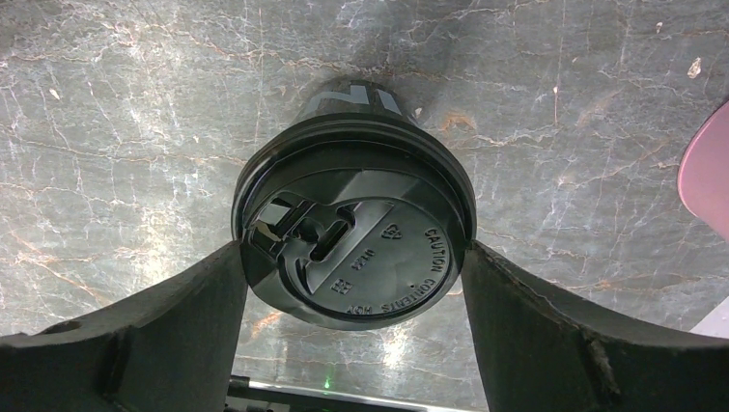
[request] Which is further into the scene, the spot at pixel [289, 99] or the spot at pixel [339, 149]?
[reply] My answer is the spot at pixel [289, 99].
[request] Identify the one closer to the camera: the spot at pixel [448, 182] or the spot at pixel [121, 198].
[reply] The spot at pixel [448, 182] is nearer the lens.
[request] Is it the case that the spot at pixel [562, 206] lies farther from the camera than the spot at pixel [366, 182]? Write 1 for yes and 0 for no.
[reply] 1
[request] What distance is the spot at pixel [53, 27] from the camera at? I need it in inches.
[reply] 7.7 inches.
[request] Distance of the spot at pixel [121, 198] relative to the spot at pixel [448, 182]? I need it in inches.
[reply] About 8.2 inches.
